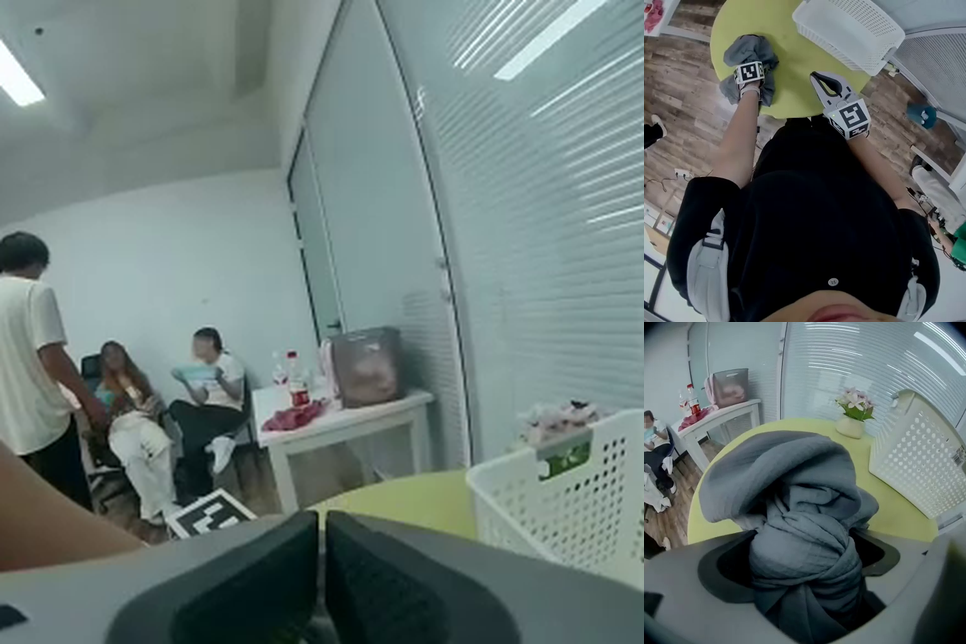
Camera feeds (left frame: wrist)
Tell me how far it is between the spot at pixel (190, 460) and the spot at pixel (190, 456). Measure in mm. 39 mm
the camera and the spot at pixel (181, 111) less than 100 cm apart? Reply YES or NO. NO
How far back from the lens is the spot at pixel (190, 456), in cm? That's 201 cm.
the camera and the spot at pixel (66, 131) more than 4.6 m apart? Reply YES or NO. NO
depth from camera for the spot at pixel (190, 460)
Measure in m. The camera is 2.02 m from the spot at pixel (190, 460).
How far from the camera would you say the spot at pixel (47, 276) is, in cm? Close to 246 cm.
